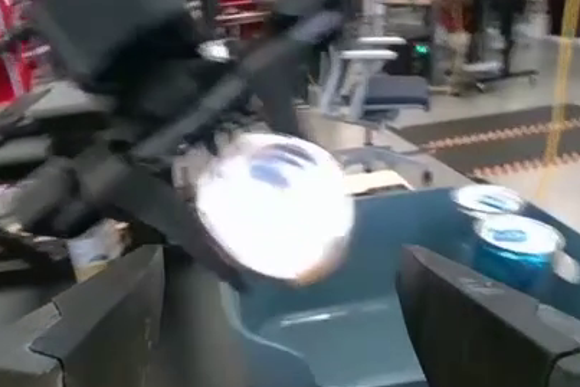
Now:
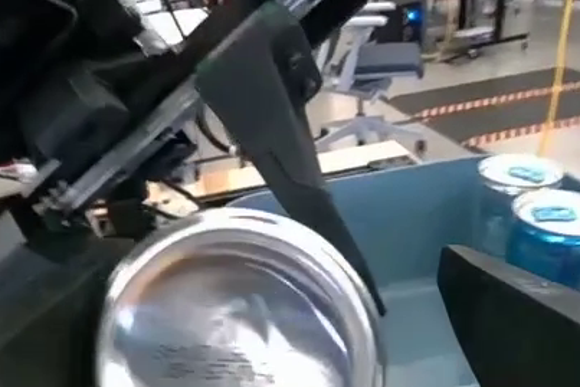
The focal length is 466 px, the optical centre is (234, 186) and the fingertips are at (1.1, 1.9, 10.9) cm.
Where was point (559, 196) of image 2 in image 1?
[516, 221]
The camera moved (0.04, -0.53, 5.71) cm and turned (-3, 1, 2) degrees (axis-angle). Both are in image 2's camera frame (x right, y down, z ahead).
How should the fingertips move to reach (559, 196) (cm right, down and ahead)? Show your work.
In image 1: (516, 221)
Lens distortion: small
With the camera's turn undone = (516, 221) rotated by (3, -1, -2) degrees = (505, 187)
Disparity in x = 505 - 559 = -54 px
Pixels from centre = 505 - 234 = 271 px
Depth = (focal length * move right - pixels from centre * move ahead) / disparity = (466 * 0.04 - 271 * 5.71) / (-54) = (18.64 - 1547.41) / (-54) = -1528.77 / (-54) = 28.3 cm
Right of the camera ≈ 19.9 cm
Down from the camera ≈ 0.6 cm
From the fingertips = (right, down, depth) - fingertips = (19.9, 0.6, 28.3) - (1.1, 1.9, 10.9) = (18.8, -1.3, 17.4) cm
Between the fingers? no
